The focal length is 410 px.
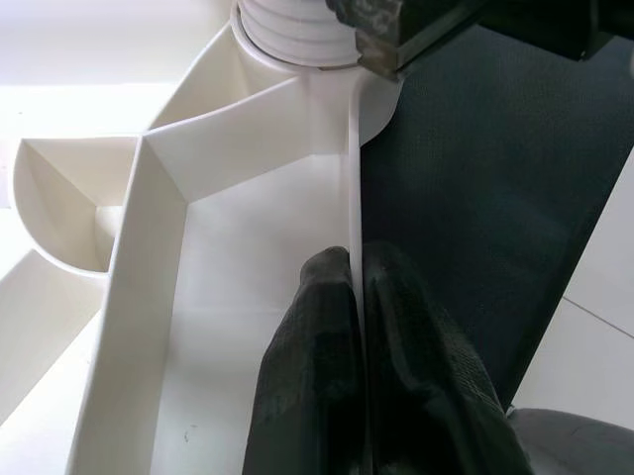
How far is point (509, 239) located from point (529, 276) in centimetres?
1.5

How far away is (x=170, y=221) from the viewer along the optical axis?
138mm

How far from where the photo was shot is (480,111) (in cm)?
17.3

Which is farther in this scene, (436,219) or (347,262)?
(436,219)

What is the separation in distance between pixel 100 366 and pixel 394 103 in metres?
0.134

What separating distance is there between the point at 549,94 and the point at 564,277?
0.086 meters

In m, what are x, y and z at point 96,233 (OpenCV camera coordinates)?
(-0.088, -0.002, 0.159)

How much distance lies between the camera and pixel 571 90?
176 millimetres

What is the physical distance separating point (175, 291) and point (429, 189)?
3.91 inches

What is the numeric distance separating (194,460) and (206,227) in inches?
2.93

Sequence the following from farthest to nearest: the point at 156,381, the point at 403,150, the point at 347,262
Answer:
the point at 403,150, the point at 156,381, the point at 347,262

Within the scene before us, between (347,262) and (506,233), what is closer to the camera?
(347,262)

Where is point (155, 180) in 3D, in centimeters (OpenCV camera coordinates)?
(-5.3, -1.9, 13.0)

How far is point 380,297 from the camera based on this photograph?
0.069 m

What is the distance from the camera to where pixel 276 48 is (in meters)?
0.124

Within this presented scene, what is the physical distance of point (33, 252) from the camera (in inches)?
4.77

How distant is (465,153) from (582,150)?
0.048 metres

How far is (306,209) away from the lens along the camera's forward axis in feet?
0.480

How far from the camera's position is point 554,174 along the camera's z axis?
0.158 metres

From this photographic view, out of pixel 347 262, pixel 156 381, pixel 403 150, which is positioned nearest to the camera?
pixel 347 262

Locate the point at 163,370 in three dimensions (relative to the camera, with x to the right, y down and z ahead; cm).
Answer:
(-4.8, 4.1, 12.3)

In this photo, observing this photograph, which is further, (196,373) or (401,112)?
(401,112)

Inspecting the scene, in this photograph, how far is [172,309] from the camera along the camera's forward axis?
133 millimetres
